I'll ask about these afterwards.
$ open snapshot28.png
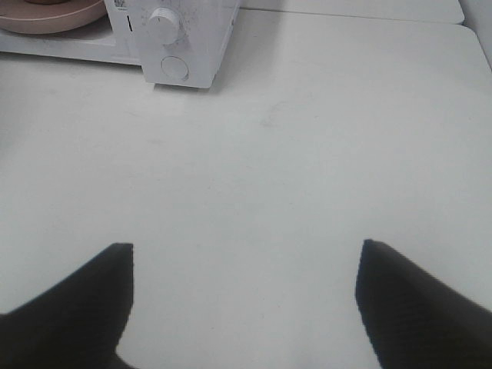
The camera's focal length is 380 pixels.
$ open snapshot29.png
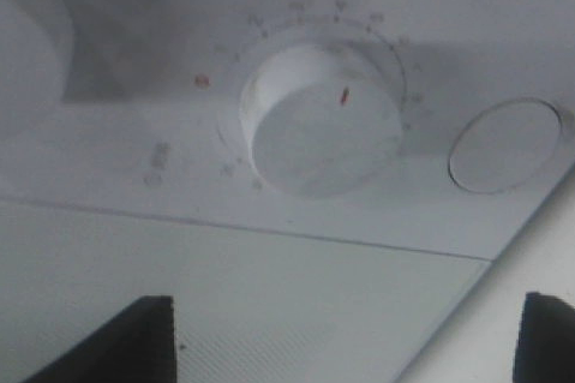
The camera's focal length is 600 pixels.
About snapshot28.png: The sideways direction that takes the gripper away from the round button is right.
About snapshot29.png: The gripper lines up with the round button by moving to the right.
